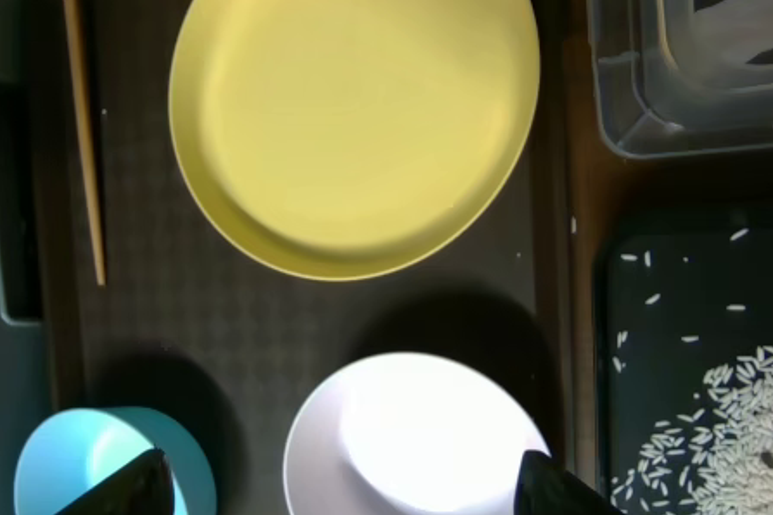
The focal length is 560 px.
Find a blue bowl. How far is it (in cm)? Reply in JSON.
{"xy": [83, 445], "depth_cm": 34.0}
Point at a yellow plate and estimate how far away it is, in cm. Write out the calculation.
Location: (355, 89)
Edges: (172, 133), (526, 133)
Apparent span = 526 − 172 = 354 px
True span ≈ 18.0 cm
Distance from the camera = focal length × true span / apparent span = 560 × 18.0 / 354 = 28.5 cm
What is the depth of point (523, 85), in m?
0.245
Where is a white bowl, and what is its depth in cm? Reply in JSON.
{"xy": [414, 434], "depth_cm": 28.3}
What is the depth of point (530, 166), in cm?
25.9
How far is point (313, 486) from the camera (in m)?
0.273
